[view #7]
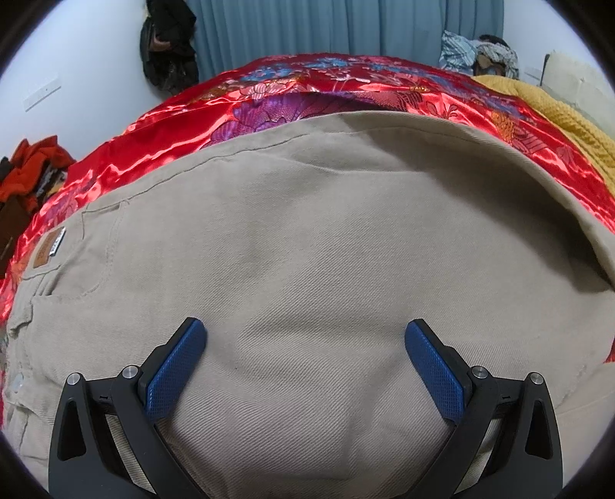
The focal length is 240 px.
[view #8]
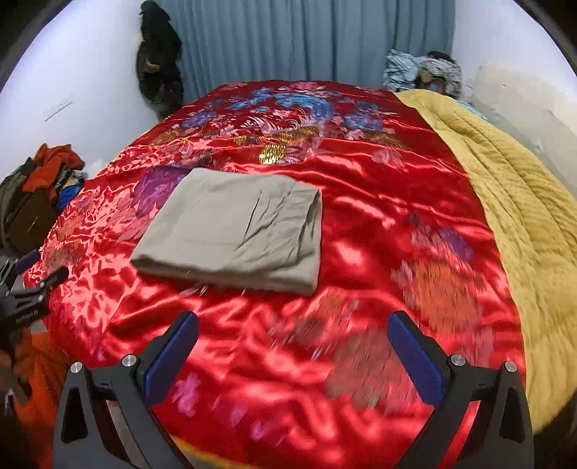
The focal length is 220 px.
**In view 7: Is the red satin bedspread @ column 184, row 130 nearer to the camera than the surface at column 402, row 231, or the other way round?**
surface at column 402, row 231

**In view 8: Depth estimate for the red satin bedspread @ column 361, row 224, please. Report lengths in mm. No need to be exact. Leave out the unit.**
367

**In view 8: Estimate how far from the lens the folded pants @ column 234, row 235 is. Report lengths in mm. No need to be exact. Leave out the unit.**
320

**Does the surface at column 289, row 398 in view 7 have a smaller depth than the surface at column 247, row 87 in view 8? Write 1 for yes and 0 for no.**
1

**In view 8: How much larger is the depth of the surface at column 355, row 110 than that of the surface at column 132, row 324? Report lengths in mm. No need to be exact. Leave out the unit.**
481

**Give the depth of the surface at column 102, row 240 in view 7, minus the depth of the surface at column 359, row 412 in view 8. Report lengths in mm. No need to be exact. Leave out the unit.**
-62

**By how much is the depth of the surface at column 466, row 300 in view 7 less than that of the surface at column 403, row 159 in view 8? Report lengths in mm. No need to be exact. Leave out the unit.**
378

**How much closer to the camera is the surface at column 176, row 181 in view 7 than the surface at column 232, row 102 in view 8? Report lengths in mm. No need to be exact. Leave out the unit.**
726

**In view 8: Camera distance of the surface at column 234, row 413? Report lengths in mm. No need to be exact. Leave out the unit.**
203

